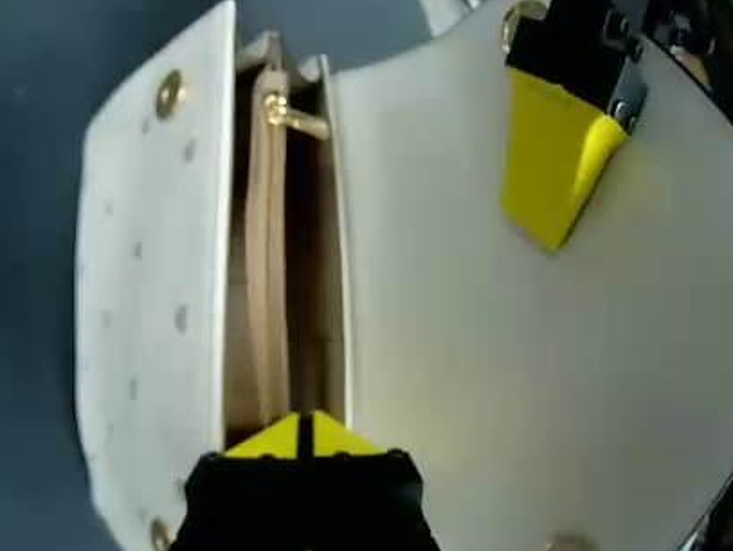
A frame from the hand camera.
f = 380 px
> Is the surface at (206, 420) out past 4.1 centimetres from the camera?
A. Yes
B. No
A
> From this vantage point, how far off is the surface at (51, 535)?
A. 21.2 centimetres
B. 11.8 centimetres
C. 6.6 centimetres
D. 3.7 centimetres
B
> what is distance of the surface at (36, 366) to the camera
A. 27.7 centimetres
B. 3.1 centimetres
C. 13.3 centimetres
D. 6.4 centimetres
C
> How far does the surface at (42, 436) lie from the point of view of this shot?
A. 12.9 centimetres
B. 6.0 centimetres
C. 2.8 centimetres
A
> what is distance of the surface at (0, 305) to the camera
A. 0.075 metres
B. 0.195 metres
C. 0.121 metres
C
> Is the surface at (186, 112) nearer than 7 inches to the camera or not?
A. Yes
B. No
A
